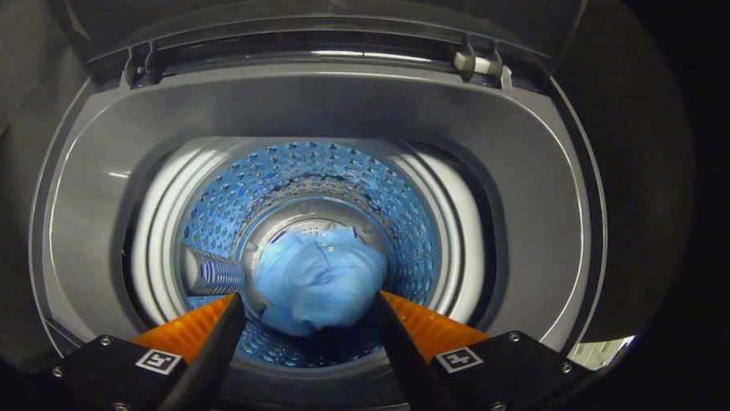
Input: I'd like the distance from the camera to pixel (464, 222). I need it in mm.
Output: Its depth is about 191 millimeters.
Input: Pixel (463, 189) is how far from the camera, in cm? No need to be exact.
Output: Close to 20 centimeters.
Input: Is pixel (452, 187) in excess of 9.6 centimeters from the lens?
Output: Yes
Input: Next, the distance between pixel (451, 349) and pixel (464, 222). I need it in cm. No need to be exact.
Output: That's roughly 12 centimeters.
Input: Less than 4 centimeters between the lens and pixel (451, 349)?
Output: No
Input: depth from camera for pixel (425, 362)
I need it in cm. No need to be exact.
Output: That's 8 centimeters.
